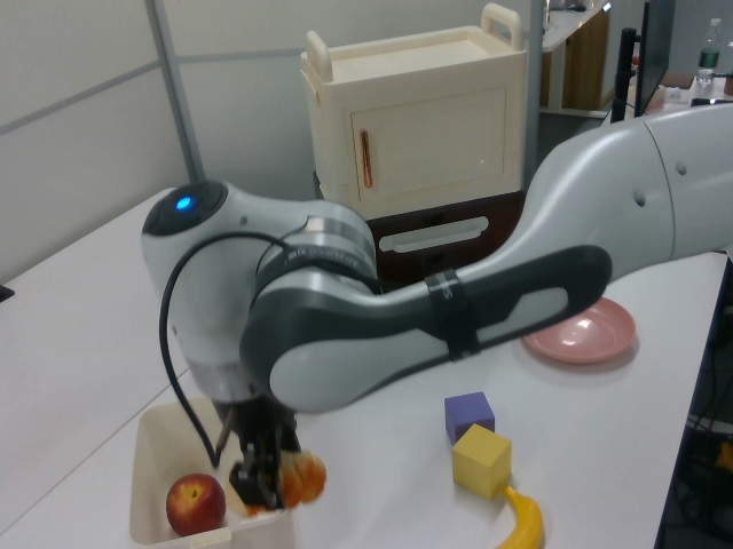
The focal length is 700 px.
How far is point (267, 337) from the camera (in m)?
0.459
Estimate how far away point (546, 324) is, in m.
0.486
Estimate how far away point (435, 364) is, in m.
0.486
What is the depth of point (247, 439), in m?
0.646
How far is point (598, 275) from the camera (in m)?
0.468
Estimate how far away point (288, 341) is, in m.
0.453
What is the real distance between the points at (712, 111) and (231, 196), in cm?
35.0
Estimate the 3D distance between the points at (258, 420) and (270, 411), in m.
0.014
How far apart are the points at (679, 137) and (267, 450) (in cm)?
44.8
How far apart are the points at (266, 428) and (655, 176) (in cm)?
39.2
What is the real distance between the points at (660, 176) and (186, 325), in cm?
36.4
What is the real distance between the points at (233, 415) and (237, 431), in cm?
2.3
